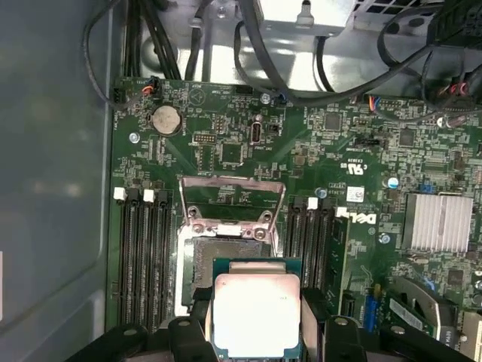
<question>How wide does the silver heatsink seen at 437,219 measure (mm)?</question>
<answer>47 mm</answer>
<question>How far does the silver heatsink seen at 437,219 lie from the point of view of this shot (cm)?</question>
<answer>22.1 cm</answer>
